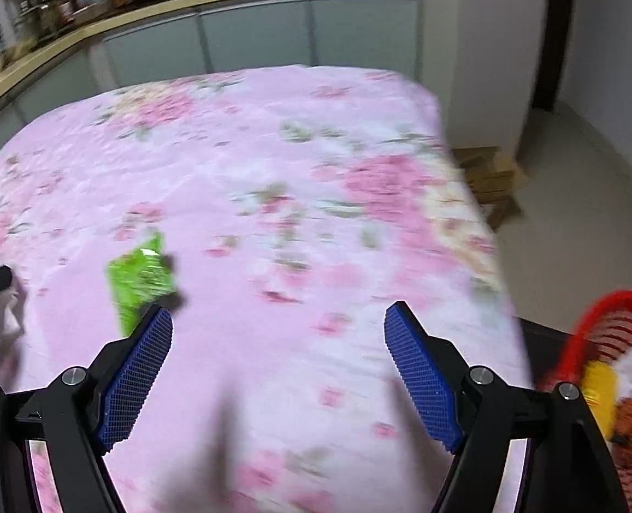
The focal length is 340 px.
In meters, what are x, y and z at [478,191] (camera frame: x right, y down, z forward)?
(0.517, -0.190, 0.959)

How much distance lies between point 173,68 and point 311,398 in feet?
3.823

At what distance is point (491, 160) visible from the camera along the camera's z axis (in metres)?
1.015

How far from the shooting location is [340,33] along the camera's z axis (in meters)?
0.924

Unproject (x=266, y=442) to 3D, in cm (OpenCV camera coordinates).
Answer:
(-2.1, 9.0, 14.2)

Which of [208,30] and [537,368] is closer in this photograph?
[537,368]

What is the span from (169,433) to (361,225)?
172 millimetres

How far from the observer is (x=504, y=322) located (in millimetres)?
178

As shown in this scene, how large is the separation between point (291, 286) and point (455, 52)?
2.980ft

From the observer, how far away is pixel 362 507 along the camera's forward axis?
0.120 metres

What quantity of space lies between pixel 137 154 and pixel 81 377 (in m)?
0.303

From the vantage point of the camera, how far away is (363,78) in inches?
15.64

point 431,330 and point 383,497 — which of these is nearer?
point 383,497

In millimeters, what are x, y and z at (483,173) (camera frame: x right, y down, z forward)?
(537, -247, 951)

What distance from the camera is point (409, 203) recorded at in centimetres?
23.5

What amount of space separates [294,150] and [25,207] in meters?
0.302

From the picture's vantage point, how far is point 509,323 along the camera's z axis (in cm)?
17.9

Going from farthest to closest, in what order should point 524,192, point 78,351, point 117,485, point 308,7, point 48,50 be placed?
point 524,192 → point 308,7 → point 48,50 → point 78,351 → point 117,485

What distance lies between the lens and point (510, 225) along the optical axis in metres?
1.127

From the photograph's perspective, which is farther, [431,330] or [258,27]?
[258,27]

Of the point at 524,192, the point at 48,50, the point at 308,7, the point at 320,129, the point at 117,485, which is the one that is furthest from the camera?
the point at 524,192

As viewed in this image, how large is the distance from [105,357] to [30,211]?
31.1 cm

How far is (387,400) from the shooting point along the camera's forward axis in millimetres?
151
